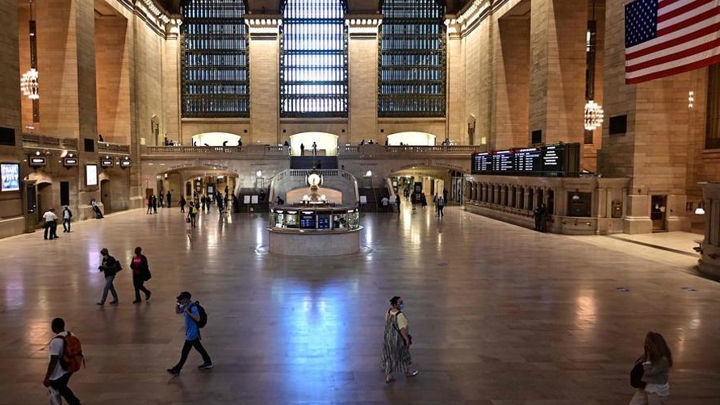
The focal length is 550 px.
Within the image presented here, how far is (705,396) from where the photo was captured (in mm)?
7042

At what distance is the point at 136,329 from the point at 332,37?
4422 centimetres

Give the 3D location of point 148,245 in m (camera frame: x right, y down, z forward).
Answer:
(-7.58, 1.55, 19.09)

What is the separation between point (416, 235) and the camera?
2232cm

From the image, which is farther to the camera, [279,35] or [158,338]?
[279,35]

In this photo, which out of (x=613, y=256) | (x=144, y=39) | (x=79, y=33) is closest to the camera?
(x=613, y=256)

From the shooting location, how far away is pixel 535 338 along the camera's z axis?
9.18m

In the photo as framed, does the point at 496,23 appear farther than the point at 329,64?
No

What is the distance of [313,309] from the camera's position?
10.7 meters

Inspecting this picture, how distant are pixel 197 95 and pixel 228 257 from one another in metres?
36.1

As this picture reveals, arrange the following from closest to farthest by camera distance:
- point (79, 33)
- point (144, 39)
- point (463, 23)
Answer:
1. point (79, 33)
2. point (144, 39)
3. point (463, 23)

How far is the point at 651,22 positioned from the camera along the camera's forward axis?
18903 millimetres

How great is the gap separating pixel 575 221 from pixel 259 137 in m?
31.5

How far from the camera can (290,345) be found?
8.52 m

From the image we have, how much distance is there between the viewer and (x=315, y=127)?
49.8m

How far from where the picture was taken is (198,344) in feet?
23.7

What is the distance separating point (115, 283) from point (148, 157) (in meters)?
27.1

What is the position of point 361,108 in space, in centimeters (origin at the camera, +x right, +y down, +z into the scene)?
(5, -849, 4949)

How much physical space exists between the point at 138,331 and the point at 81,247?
11.3 m

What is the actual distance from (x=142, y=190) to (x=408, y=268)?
28.7 metres

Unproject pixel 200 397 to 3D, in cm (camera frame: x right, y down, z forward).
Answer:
(-195, 238, 654)

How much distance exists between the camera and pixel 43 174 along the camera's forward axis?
2520 centimetres

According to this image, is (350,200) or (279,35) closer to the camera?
(350,200)
